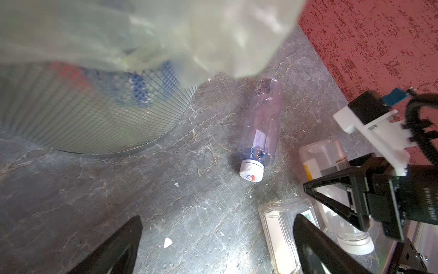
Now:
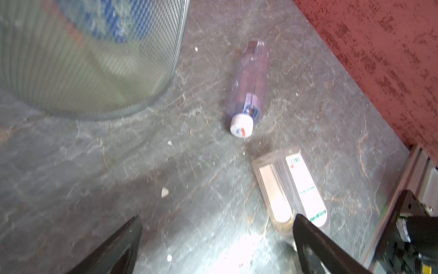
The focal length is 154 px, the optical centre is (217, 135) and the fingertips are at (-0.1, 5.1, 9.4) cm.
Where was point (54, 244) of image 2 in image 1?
out of view
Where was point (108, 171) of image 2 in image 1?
[110, 218]
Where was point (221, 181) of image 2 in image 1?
[226, 229]
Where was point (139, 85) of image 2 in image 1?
[152, 129]
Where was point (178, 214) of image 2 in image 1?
[181, 268]
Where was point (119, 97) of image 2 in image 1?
[130, 141]
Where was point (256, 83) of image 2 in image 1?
[269, 125]
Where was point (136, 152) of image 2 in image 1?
[141, 195]
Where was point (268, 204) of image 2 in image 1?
[272, 255]
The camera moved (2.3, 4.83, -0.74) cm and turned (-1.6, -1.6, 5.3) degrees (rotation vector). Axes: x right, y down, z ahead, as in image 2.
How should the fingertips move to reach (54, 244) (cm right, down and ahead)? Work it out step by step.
Match in image 1: out of view, so can't triangulate
Depth by eye: about 14.1 cm
Right of the camera: about -14.9 cm
Down from the camera: about 9.3 cm
Offset = (right, down, depth) - fingertips = (-14.9, 9.3, 14.1) - (-0.1, 5.1, 9.4) = (-14.8, 4.2, 4.7) cm
Between the fingers? no
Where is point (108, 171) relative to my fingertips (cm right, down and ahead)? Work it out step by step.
Match in image 1: (110, 218)
Lens distortion: small
Without the rotation = (110, 218) rotated by (1.6, 1.6, -5.3) degrees = (125, 220)
Disparity in y = 220 - 171 = 49 px
Pixels from centre = 220 - 135 = 85 px
Depth = (focal length * move down - pixels from centre * move ahead) / disparity = (154 * 4.83 - 85 * (-0.74)) / 49 = (743.82 - (-62.9)) / 49 = 806.72 / 49 = 16.5 cm
Right of the camera: about -11.6 cm
Down from the camera: about 3.6 cm
Offset = (right, down, depth) - fingertips = (-11.6, 3.6, 16.5) - (-0.1, 5.1, 9.4) = (-11.5, -1.5, 7.1) cm
Between the fingers? no
